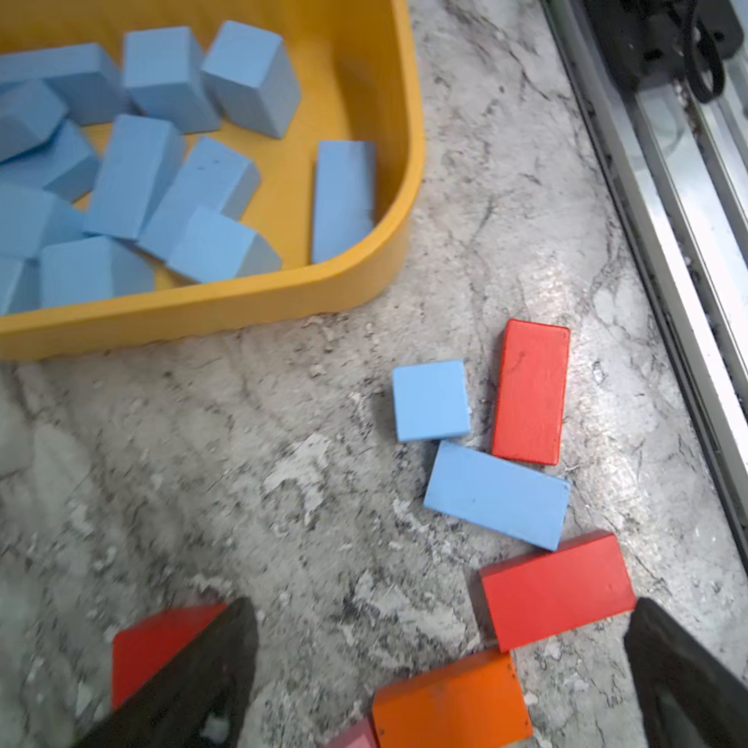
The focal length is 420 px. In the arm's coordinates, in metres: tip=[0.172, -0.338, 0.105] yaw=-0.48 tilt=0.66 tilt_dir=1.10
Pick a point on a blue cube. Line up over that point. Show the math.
Blue cube: pixel (253, 84)
Going straight down, the gripper lands at: (436, 544)
Gap right in the image ≈ -0.080 m
Gap up in the image ≈ 0.187 m
Image right, in the arm's axes = (cos(yaw), sin(yaw)) = (cos(-0.48), sin(-0.48)) = (0.887, -0.462)
Image up, in the arm's axes = (-sin(yaw), cos(yaw)) = (0.462, 0.887)
Move = gap right · image right + gap up · image up = -0.080 · (0.887, -0.462) + 0.187 · (0.462, 0.887) = (0.015, 0.203) m
New position = tip + move = (0.172, -0.338) + (0.015, 0.203) = (0.187, -0.135) m
Length of the move = √(0.015² + 0.203²) = 0.204 m
Already lined up (within 0.02 m)? 0.204 ≥ 0.02, so no
